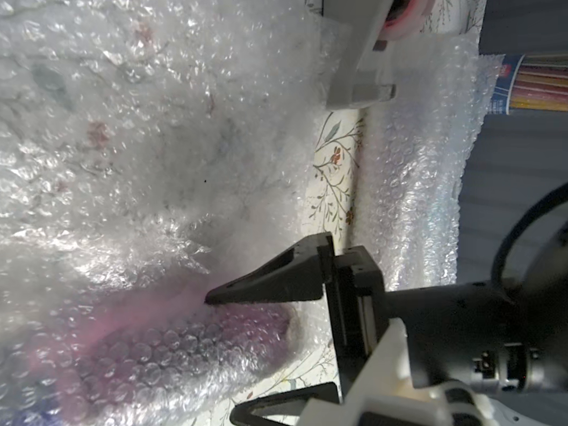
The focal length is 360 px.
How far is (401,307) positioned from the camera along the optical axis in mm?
198

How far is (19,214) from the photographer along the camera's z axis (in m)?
0.14

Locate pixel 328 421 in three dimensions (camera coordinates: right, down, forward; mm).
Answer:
(14, 69, 127)

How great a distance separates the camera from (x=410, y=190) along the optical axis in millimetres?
365

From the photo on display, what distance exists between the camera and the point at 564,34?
0.66 metres

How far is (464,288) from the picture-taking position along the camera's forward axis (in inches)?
8.10

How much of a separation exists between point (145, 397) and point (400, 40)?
1.048ft

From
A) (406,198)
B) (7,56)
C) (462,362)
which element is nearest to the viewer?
(7,56)

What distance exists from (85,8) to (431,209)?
1.123ft

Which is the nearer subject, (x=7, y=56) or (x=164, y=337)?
(x=7, y=56)

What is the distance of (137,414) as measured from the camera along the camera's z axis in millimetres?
167

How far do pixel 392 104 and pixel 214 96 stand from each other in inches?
7.45

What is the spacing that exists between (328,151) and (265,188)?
0.09 meters

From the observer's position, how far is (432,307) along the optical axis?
0.20 metres

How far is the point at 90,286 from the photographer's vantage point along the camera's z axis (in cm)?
16.9

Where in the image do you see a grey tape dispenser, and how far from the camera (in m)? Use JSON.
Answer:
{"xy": [366, 24], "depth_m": 0.288}

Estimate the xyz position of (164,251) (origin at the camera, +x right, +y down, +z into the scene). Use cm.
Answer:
(-7.2, 2.2, 20.8)

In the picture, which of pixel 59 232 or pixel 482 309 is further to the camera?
pixel 482 309

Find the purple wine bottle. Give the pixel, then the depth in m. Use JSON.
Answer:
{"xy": [165, 354], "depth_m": 0.189}
